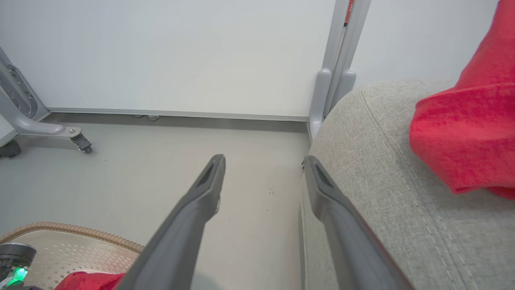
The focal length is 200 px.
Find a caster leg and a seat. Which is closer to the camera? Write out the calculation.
Caster leg: pixel (80, 140), depth ≈ 58.2 cm
Seat: pixel (382, 169), depth ≈ 16.5 cm
Compare the depths: 16.5 < 58.2
Answer: seat
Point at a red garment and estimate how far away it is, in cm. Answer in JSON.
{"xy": [466, 132], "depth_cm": 10.7}
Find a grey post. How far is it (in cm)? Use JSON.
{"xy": [334, 80], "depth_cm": 55.7}
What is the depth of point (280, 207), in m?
0.482
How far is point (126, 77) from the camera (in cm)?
58.1
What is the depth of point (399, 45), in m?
0.488
